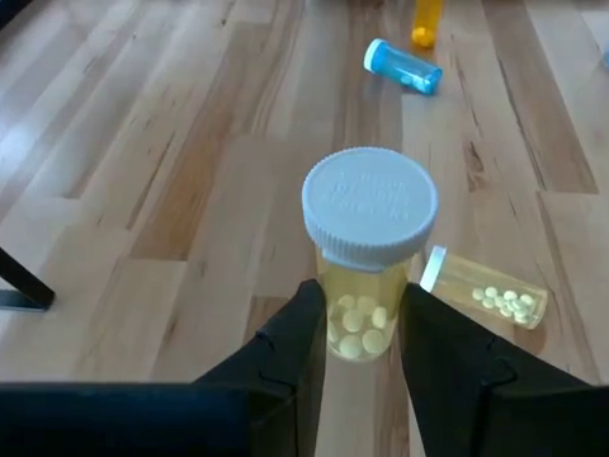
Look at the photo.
How far away does the yellow bottle near x=366, y=254 sit from the point where this was shot?
=> Around 3.1in.
Could you estimate how far point x=500, y=306 is from the camera?
=> Around 8.5in.
Point x=165, y=178 — depth?
=> Around 11.8in.
